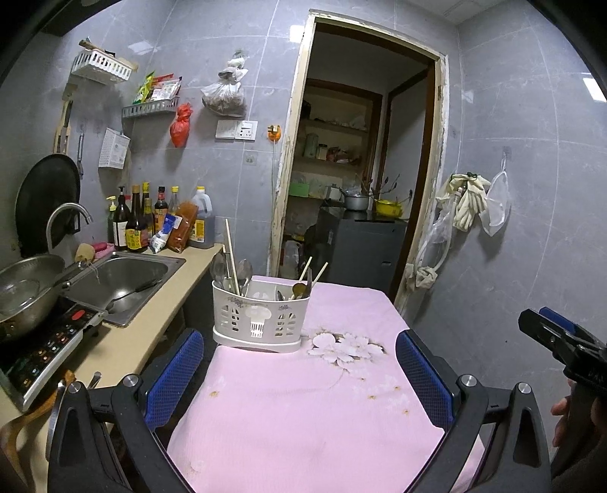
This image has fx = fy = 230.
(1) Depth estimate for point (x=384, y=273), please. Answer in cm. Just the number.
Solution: 156.9
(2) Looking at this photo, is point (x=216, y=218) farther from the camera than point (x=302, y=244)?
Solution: No.
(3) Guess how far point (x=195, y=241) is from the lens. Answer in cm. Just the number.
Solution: 90.4
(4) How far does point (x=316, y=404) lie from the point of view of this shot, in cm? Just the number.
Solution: 34.2
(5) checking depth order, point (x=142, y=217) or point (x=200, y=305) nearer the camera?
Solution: point (x=142, y=217)
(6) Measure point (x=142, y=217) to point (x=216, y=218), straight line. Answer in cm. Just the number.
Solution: 33.1
